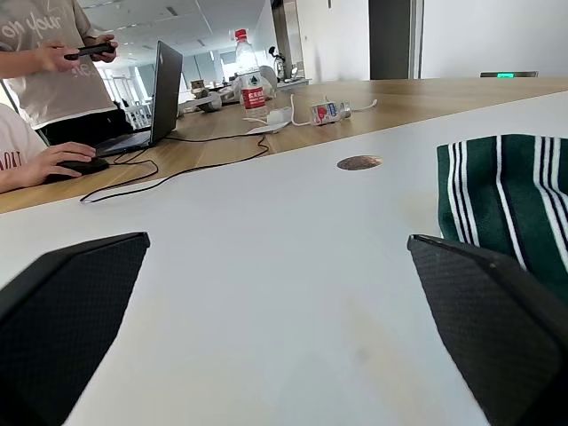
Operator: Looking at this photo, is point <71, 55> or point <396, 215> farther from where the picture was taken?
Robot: Point <71, 55>.
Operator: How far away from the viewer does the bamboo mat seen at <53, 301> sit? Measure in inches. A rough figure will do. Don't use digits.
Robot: Bamboo mat not visible.
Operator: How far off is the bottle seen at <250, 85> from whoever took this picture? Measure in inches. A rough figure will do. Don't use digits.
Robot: Twenty-nine inches.
